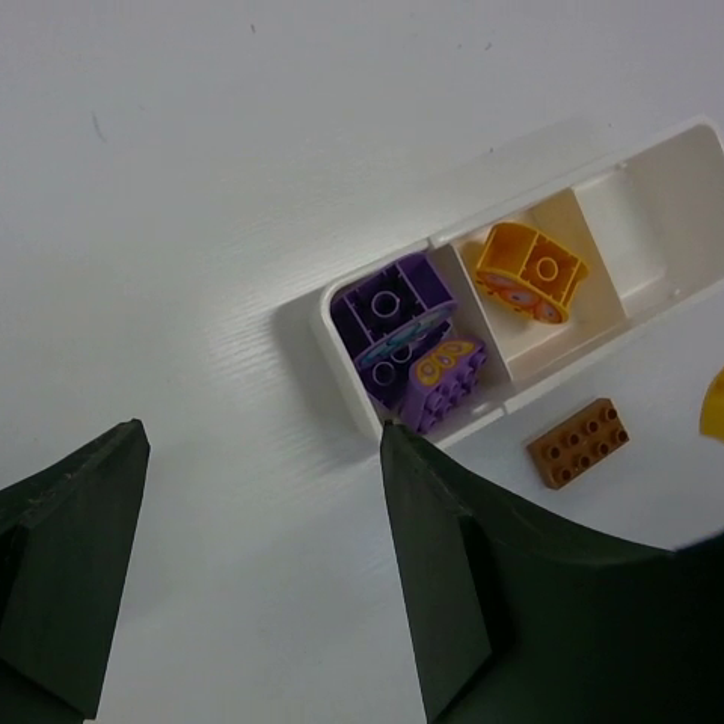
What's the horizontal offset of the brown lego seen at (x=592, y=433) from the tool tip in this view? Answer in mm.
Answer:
The lateral offset of the brown lego seen at (x=592, y=433) from the gripper fingertips is 200 millimeters right.
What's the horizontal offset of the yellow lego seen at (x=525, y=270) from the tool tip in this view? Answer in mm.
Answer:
The lateral offset of the yellow lego seen at (x=525, y=270) from the gripper fingertips is 142 millimeters right.
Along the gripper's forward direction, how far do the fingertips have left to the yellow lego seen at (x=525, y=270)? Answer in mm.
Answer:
Along the gripper's pointing direction, the yellow lego seen at (x=525, y=270) lies ahead of the fingertips by 170 millimeters.
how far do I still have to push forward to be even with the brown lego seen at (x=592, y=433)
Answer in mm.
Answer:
The axial distance from the jaws to the brown lego seen at (x=592, y=433) is 121 millimeters.
